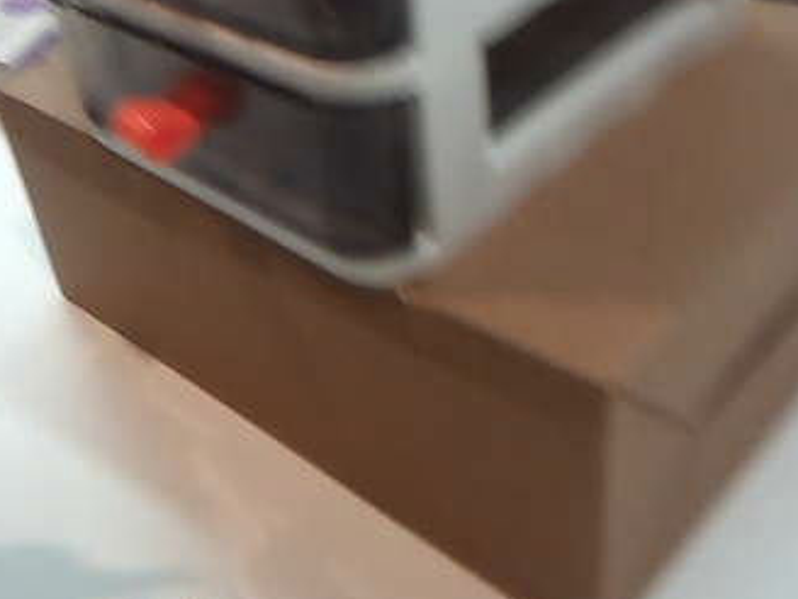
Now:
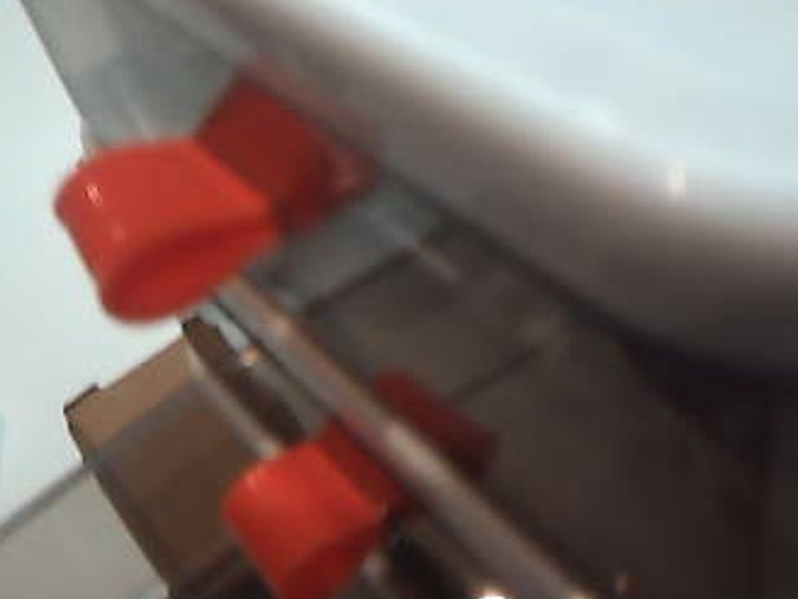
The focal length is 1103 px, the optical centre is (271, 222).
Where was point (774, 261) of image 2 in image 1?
out of view
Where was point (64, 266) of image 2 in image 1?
out of view
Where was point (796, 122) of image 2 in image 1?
out of view
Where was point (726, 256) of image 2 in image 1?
out of view
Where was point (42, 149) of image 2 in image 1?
out of view
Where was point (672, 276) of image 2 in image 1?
out of view
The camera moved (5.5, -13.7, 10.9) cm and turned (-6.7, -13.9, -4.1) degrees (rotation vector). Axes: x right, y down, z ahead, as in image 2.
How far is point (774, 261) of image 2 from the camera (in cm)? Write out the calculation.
Same point in image 1: out of view, so can't triangulate
Depth ~ 4.6 cm
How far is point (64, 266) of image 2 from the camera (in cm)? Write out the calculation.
Same point in image 1: out of view, so can't triangulate
Depth ~ 45.4 cm
